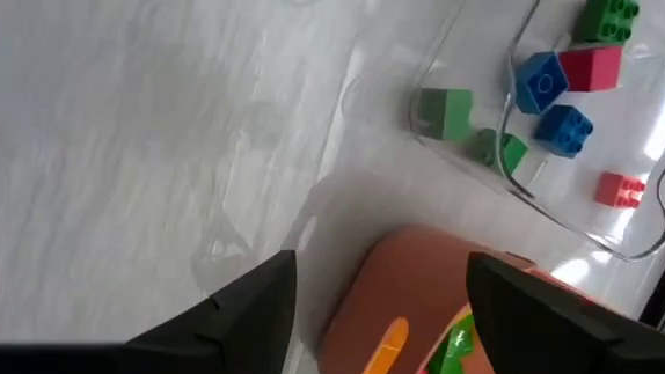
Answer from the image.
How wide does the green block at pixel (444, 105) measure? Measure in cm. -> I'd say 3.7 centimetres.
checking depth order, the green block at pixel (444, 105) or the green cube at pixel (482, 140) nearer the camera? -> The green block is closest.
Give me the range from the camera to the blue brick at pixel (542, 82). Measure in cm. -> 27.8 centimetres.
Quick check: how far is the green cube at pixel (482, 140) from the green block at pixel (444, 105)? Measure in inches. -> Somewhere around 2.8 inches.
